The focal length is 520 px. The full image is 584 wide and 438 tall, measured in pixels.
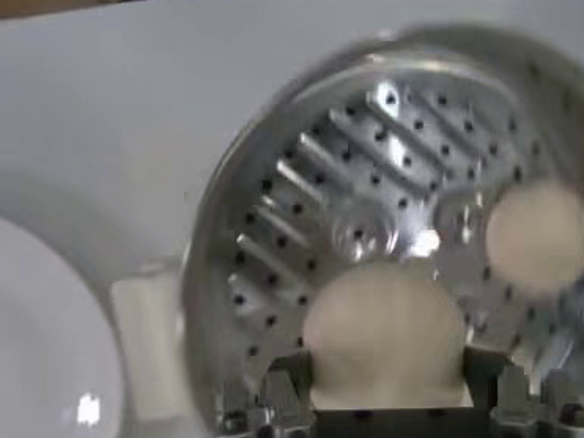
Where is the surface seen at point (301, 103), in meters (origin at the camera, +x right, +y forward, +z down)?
(0.007, 0.304, -0.066)

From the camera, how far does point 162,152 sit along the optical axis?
1.546 feet

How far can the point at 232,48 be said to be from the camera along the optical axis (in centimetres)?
46.8

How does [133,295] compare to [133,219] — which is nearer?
[133,295]

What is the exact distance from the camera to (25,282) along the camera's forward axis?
1.503ft

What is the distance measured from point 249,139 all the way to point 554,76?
194 mm

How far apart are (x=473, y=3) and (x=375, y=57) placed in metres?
0.242

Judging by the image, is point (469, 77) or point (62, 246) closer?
point (469, 77)

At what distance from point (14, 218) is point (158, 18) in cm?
20.2

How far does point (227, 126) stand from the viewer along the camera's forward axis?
47.4 cm

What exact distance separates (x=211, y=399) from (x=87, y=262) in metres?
0.228

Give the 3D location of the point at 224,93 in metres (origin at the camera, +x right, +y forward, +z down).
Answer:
(-0.056, 0.471, -0.107)

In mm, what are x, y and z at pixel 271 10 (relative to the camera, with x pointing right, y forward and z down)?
(-15, 467, -179)

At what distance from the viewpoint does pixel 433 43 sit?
0.302m

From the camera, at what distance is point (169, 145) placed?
471 millimetres

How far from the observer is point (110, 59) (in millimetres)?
460

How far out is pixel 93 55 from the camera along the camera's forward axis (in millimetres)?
459

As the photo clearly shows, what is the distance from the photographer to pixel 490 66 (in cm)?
31.1

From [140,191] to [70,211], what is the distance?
5.9 cm

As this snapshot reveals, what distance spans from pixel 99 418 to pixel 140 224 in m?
0.175

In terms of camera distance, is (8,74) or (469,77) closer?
(469,77)
